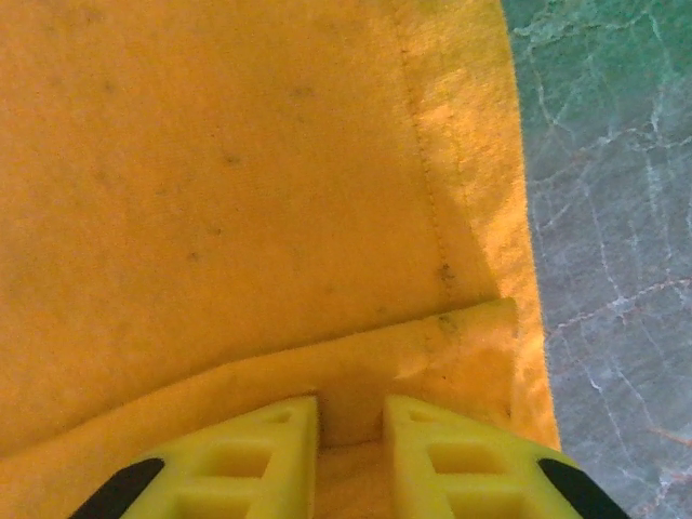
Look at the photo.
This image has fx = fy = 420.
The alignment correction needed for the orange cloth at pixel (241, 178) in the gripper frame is 21 mm to the left and 50 mm up.
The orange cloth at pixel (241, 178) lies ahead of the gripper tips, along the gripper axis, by 10 mm.
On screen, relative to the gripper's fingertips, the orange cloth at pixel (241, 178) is higher.
